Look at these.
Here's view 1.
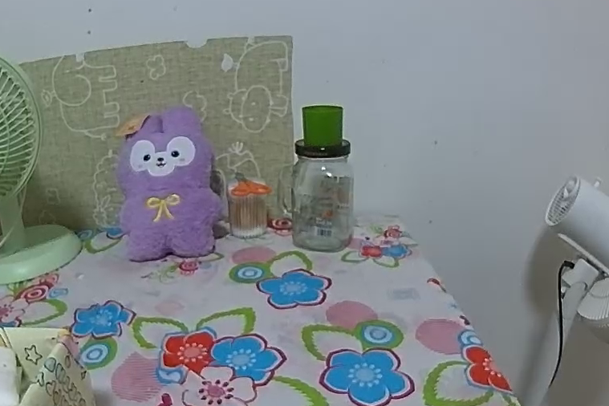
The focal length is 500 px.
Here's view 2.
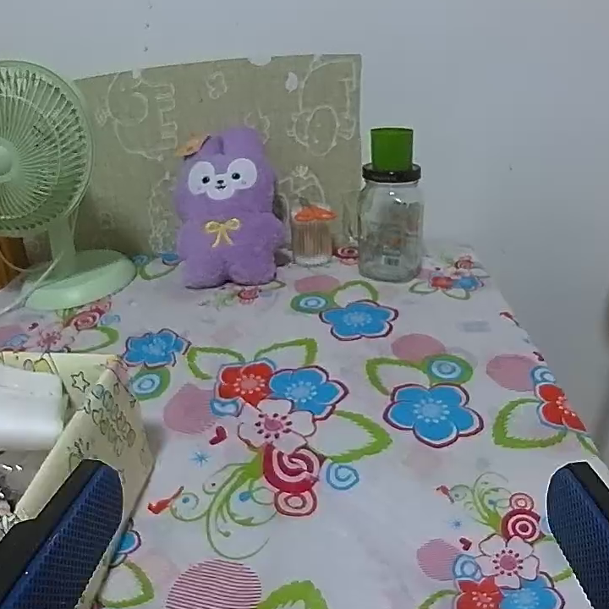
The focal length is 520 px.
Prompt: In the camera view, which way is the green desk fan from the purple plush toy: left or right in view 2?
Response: Left

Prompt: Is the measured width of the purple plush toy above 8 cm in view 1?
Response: Yes

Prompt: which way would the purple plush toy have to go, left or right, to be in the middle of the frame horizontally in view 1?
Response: Right

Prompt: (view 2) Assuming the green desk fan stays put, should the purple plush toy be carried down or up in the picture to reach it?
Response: Up

